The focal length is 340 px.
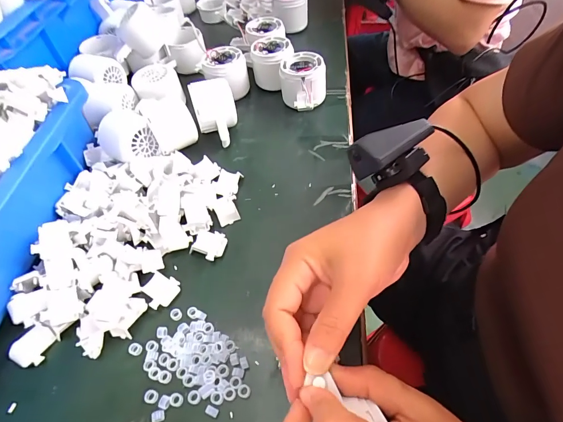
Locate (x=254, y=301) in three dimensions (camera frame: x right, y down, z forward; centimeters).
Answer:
(-2.4, 8.1, 30.1)

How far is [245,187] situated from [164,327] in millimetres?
166

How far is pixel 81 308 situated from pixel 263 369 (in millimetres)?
168

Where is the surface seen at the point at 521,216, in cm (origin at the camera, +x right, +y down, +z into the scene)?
(17.8, 0.5, 24.4)

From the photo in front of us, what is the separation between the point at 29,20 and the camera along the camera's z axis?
1.385ft

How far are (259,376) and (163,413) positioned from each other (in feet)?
0.242

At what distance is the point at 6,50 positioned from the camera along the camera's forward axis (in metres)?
0.386

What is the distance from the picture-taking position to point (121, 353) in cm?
27.8

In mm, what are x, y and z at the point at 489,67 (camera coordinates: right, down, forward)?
(411, -281, 660)

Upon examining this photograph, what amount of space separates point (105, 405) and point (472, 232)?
0.530m

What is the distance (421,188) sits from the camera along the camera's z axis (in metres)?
0.259

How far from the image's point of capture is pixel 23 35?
398 mm

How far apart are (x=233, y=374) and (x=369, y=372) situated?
109 mm

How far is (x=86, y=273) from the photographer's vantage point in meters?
0.314

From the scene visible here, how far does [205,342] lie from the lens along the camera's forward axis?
276mm

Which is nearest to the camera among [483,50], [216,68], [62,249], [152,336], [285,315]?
[285,315]

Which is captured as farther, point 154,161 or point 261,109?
point 261,109

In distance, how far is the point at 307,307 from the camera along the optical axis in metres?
0.247

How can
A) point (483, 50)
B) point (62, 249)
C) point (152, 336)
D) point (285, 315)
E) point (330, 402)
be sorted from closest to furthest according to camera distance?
point (330, 402), point (285, 315), point (152, 336), point (62, 249), point (483, 50)

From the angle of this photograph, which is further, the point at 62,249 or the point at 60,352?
the point at 62,249

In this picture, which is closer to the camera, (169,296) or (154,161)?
(169,296)

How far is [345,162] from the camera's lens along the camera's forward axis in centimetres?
38.6

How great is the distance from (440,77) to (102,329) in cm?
75.1
